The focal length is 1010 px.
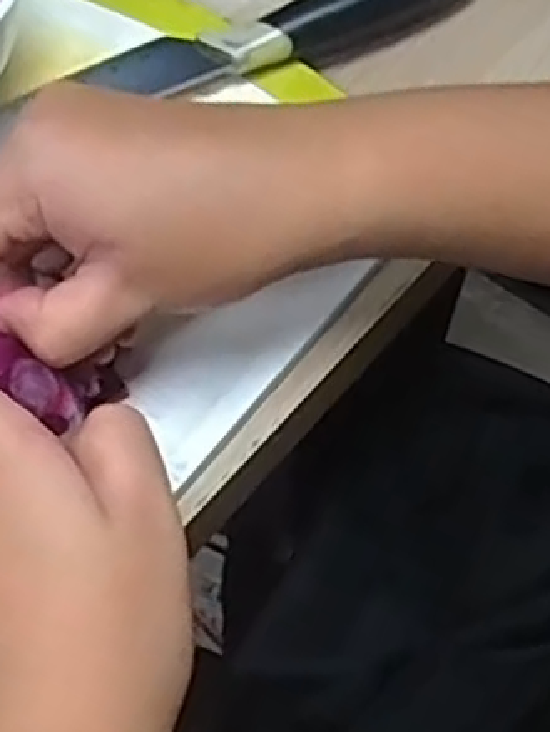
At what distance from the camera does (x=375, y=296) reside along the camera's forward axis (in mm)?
359

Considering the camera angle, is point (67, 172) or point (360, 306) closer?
point (67, 172)

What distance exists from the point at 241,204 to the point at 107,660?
0.123m

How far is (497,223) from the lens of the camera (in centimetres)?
29.0

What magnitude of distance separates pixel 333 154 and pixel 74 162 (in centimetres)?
7.1

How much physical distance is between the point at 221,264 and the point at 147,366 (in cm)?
7.2

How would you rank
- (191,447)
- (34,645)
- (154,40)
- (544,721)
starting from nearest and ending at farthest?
(34,645)
(544,721)
(191,447)
(154,40)

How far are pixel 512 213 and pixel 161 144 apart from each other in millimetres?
101

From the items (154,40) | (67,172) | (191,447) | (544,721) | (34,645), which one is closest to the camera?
(34,645)

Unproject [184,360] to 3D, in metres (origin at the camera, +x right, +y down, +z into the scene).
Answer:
(-0.031, -0.002, 0.344)

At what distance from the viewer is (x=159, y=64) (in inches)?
16.45

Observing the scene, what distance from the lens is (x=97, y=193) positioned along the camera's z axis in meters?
0.267

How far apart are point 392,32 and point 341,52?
0.025 meters

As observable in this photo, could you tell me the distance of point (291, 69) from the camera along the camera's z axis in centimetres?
41.4

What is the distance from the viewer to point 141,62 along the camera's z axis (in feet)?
1.376

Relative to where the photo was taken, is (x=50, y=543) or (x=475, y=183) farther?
(x=475, y=183)

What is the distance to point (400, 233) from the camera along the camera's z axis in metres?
0.288

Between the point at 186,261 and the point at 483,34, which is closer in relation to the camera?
the point at 186,261

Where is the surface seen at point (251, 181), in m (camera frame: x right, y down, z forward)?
(-0.006, -0.050, 0.273)

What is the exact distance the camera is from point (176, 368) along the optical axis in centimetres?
34.2

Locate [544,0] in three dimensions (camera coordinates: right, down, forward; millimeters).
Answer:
(124, -168, 465)

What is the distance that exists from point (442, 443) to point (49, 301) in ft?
1.017

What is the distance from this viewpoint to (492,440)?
52.3 cm
